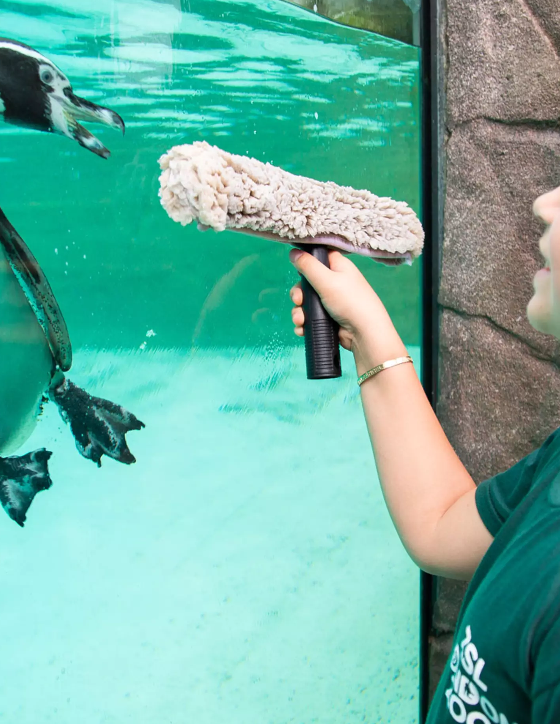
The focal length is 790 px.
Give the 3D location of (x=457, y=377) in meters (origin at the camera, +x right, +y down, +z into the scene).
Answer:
(0.36, 0.03, 1.58)

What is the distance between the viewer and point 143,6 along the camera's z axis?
1115mm

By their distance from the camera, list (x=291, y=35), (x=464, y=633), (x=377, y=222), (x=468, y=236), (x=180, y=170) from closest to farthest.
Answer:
(x=464, y=633) → (x=180, y=170) → (x=377, y=222) → (x=291, y=35) → (x=468, y=236)

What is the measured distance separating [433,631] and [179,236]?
1010 millimetres

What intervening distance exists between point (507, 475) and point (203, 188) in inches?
17.7

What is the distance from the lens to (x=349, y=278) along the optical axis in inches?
40.1

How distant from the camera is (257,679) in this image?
139 centimetres

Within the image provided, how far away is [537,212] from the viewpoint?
0.72 m

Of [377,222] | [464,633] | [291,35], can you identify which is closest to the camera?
[464,633]

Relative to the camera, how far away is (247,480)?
1349 millimetres

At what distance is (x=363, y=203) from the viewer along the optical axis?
1.11 m

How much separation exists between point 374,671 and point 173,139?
1.08 meters

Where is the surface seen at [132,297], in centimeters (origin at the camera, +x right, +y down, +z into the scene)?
(-22, -10, 117)

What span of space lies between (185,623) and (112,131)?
0.78 m

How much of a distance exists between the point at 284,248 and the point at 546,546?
829 millimetres

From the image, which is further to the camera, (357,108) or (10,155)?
(357,108)

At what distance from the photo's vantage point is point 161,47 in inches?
44.9

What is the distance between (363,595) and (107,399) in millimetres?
685

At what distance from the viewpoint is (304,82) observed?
131cm

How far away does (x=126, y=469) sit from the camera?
120cm

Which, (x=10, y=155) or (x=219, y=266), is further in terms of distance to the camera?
(x=219, y=266)

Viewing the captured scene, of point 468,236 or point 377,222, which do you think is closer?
point 377,222

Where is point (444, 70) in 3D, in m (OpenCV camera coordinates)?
(0.31, -0.55, 1.51)
